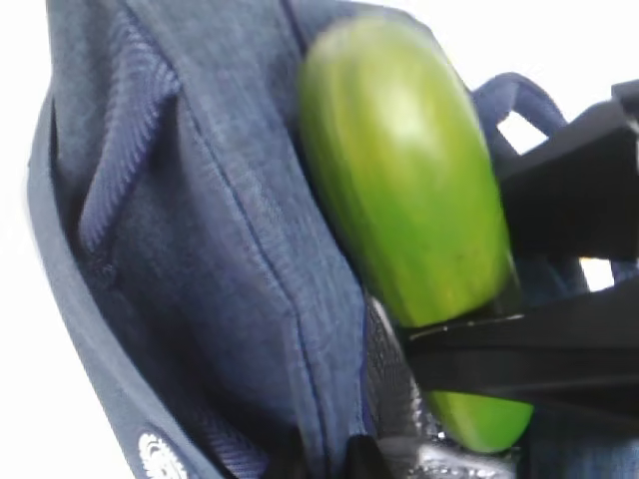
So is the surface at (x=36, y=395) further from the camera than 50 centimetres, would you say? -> nope
